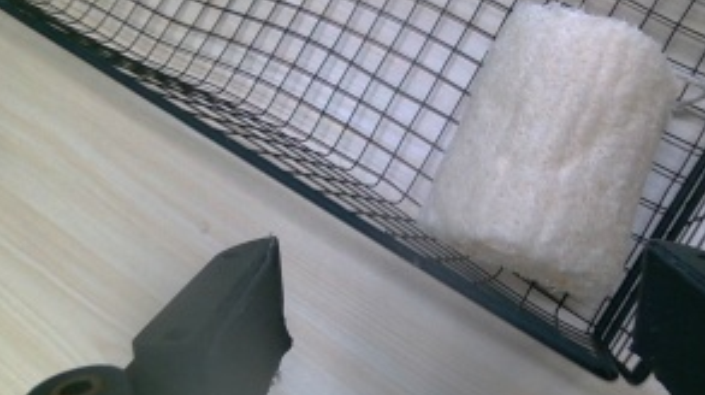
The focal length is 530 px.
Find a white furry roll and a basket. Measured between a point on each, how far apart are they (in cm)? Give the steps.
White furry roll: pixel (547, 164), depth ≈ 14.6 cm
Basket: pixel (306, 51), depth ≈ 24.2 cm
Difference in the image plane ≈ 10.9 cm
Depth difference = 24.2 - 14.6 = 9.6 cm
Straight-line distance = sqrt(difference in the image plane^2 + depth difference^2) = sqrt(10.9^2 + 9.6^2) = 14.5 cm
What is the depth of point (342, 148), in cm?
23.2
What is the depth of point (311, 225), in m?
0.233
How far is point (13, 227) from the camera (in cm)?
28.2
